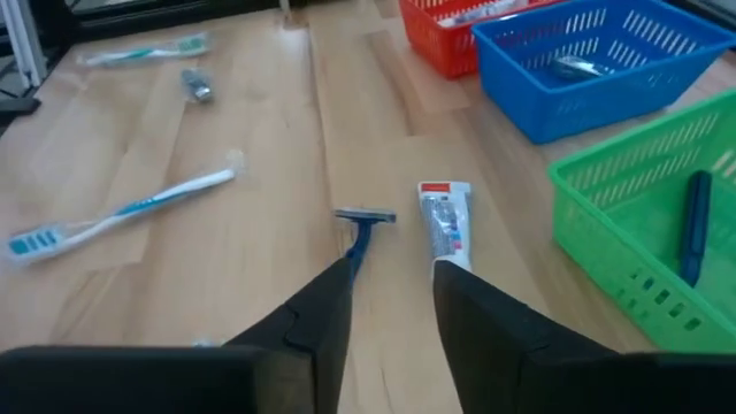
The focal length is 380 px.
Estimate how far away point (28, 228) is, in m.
0.292
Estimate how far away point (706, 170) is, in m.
0.247
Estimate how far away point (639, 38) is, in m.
0.320
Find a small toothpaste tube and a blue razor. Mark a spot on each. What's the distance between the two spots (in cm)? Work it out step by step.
Small toothpaste tube: at (442, 221), depth ≈ 23.6 cm
Blue razor: at (363, 234), depth ≈ 25.0 cm
Difference in the image plane ≈ 5.0 cm
Depth difference = 25.0 − 23.6 = 1.4 cm
Distance = √(difference in the image plane² + depth difference²) = √(5.0² + 1.4²) = 5.2 cm
